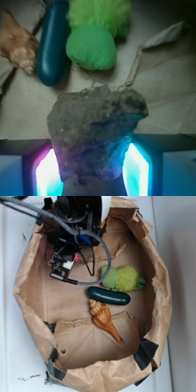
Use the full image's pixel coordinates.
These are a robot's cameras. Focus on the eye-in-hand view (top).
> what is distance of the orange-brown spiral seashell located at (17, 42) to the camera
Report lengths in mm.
97 mm
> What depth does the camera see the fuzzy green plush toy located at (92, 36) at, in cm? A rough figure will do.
9 cm
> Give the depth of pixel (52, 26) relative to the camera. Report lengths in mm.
100 mm
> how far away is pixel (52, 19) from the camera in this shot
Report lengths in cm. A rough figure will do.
10 cm
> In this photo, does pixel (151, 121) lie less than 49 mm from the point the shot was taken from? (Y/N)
N
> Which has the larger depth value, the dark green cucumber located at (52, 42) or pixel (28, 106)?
pixel (28, 106)
